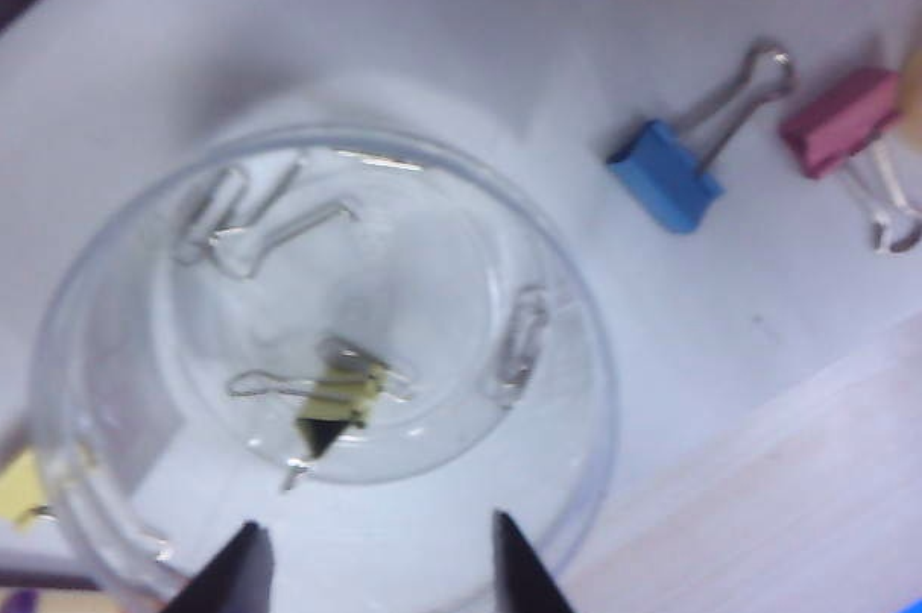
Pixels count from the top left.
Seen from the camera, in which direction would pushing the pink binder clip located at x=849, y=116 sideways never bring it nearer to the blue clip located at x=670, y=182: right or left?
right
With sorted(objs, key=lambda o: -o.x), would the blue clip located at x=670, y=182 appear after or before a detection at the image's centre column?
before
